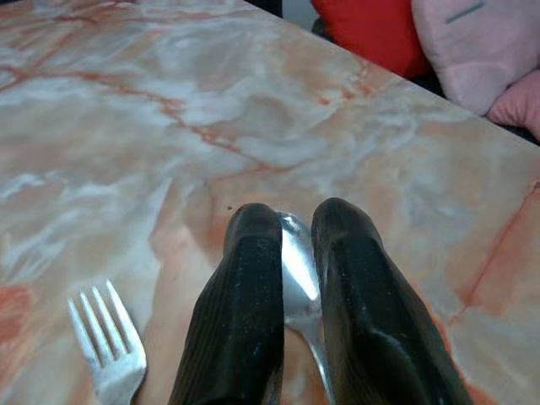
Please estimate how far the spot at (37, 219) lies from the spot at (336, 85). Report lengths in centimeters. Just the number. Answer: 26.0
Is the spot at (37, 219) less than 39 centimetres from the camera? Answer: Yep
Relative to the spot at (458, 158), how far back does the spot at (336, 85) sit? Report lengths in centimeters. Just the number. Answer: 7.5
the depth at the spot at (72, 174)? Report lengths in centimeters. Just the number. Answer: 25.1
Say which is nearer to the lens: the spot at (87, 391) or the spot at (334, 101). Answer: spot at (87, 391)
Depth reading at the spot at (71, 151)? Report lengths in centimeters. Just the number. Answer: 27.1
How far apart, point to point, are the spot at (72, 174) and the spot at (87, 391)? Report lengths in centimeters. Just the number. Answer: 16.1
